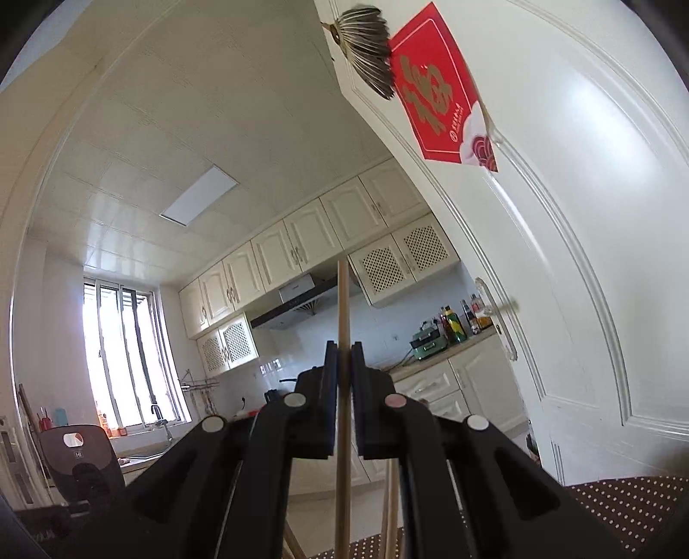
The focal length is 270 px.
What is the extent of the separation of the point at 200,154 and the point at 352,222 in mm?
1188

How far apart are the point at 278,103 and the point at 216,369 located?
2.294 m

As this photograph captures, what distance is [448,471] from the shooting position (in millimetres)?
50

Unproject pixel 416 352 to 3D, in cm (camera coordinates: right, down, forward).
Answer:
(48.0, 46.5, 169.0)

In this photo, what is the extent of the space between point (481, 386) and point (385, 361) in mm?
856

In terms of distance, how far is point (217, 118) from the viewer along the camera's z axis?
1132mm

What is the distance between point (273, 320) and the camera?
2.037 metres

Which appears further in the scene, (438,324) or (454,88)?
(438,324)

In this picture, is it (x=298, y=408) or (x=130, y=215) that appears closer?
(x=298, y=408)

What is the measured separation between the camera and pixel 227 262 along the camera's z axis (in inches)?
90.47

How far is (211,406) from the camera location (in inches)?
84.44

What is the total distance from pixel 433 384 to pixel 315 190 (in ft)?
5.429

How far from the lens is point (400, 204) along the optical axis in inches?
74.39

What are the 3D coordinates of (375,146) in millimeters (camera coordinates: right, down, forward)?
(239, -1017, 1820)

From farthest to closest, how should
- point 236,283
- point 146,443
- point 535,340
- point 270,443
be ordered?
point 236,283, point 146,443, point 535,340, point 270,443

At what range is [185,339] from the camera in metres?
2.286

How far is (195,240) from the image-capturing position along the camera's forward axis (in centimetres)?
196.8

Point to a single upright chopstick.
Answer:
(342,343)
